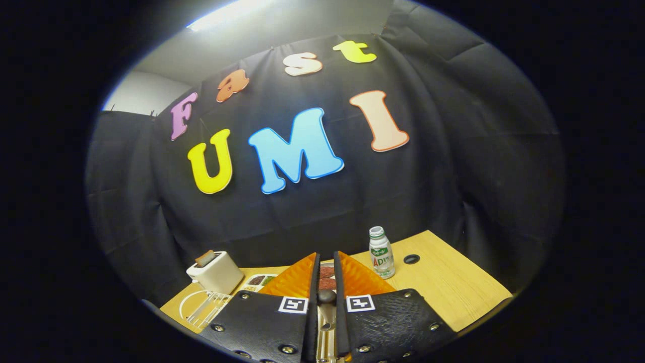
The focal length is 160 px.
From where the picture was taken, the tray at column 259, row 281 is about 51.8 centimeters away.
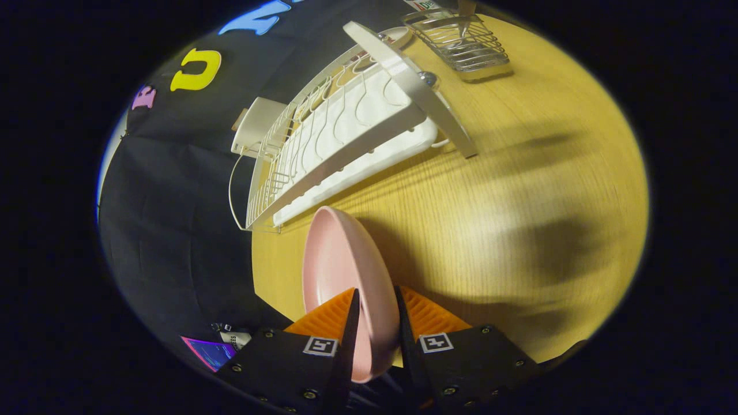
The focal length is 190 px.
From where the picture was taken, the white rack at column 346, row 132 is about 24.7 centimeters away.
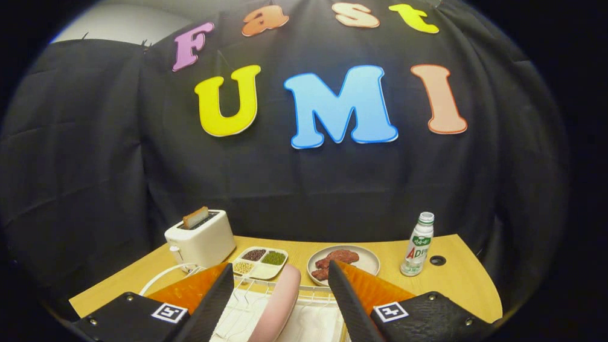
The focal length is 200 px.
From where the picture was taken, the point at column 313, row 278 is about 42.4 centimeters away.
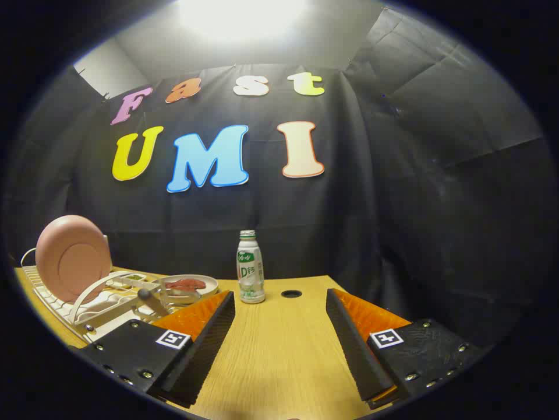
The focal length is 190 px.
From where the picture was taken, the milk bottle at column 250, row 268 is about 39.6 centimeters away.
